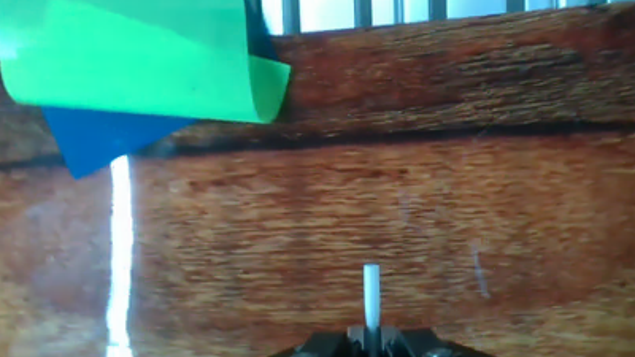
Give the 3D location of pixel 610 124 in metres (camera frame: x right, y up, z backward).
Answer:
(0.147, 0.027, -0.349)

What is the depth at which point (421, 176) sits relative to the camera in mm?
377

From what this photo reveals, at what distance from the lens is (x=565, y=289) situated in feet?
1.19

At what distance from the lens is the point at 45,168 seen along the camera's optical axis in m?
0.43

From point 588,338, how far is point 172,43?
0.27 metres

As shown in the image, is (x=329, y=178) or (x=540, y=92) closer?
(x=540, y=92)

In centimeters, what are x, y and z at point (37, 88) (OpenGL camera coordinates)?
(-15.5, 5.1, -41.4)

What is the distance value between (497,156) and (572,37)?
0.07 m

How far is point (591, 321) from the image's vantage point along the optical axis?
36.2 centimetres

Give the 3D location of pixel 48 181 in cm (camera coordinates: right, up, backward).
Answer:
(-15.5, -0.1, -43.4)

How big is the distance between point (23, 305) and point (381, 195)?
0.738ft

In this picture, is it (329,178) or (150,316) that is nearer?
(329,178)

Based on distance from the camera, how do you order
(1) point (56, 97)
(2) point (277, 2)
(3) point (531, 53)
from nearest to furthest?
1. (3) point (531, 53)
2. (2) point (277, 2)
3. (1) point (56, 97)

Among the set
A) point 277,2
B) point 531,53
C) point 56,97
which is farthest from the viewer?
point 56,97

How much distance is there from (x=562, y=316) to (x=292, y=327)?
146 millimetres

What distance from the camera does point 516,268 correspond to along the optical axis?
1.211 ft

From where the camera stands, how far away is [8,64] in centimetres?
41.5

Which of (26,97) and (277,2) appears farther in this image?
(26,97)

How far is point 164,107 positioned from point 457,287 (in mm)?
185

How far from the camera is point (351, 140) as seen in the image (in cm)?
38.5

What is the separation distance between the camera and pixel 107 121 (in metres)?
0.42

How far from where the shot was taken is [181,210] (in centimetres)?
41.4

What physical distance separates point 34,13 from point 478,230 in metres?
0.27
